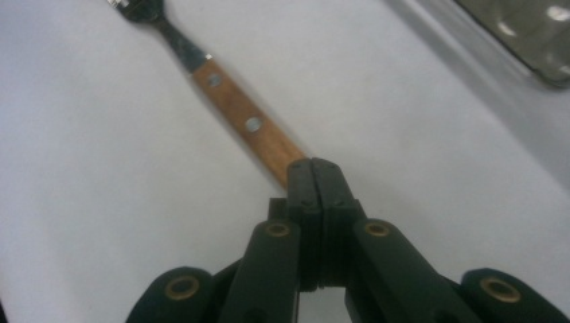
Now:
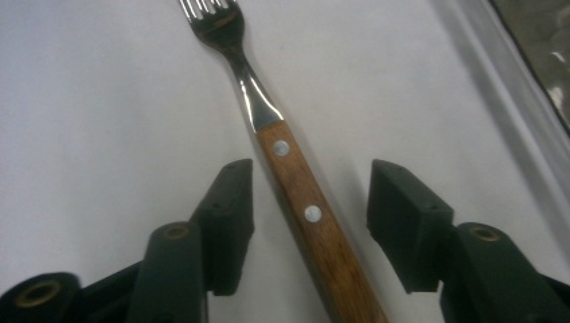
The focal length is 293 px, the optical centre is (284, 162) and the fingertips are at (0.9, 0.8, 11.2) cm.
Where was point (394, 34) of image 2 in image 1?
out of view
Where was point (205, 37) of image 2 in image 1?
[133, 14]
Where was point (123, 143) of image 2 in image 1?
[84, 123]
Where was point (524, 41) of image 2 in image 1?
out of view
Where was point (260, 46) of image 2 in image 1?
[181, 10]
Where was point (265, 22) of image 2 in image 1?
out of view
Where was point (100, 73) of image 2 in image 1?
[51, 73]
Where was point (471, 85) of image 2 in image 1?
out of view
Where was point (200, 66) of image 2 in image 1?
[136, 43]
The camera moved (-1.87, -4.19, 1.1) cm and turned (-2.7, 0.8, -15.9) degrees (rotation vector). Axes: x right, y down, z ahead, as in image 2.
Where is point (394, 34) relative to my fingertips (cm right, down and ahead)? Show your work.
Match in image 1: out of view, so can't triangulate
Depth ≈ 13.1 cm
Right of the camera = (x − centre x) × depth ÷ focal length = (394 − 284) × 13.1 ÷ 293 = 4.9 cm
Down from the camera = (y − centre y) × depth ÷ focal length = (34 − 162) × 13.1 ÷ 293 = -5.7 cm
From the fingertips = (right, down, depth) − fingertips = (4.9, -5.7, 13.1) − (0.9, 0.8, 11.2) = (4.0, -6.5, 1.9) cm
Between the fingers? no
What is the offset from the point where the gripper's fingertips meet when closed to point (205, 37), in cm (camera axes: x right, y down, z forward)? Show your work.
Match in image 1: (133, 14)
Lens distortion: small
Corrected for the turn = (133, 14) rotated by (2.7, -0.8, 15.9) degrees = (173, -43)
Disparity in y = -43 − 37 = -80 px
Pixels from centre = -43 − 162 = -205 px
Depth = (focal length × move down − pixels from centre × move ahead) ÷ disparity = (293 × (-4.19) − (-205) × 1.1) ÷ (-80) = (-1227.67 − (-225.5)) ÷ (-80) = -1002.17 ÷ (-80) = 12.5 cm
Right of the camera = (x − centre x) × depth ÷ focal length = (205 − 284) × 12.5 ÷ 293 = -3.4 cm
Down from the camera = (y − centre y) × depth ÷ focal length = (37 − 162) × 12.5 ÷ 293 = -5.3 cm
From the fingertips = (right, down, depth) − fingertips = (-3.4, -5.3, 12.5) − (0.9, 0.8, 11.2) = (-4.3, -6.1, 1.3) cm
Between the fingers? no
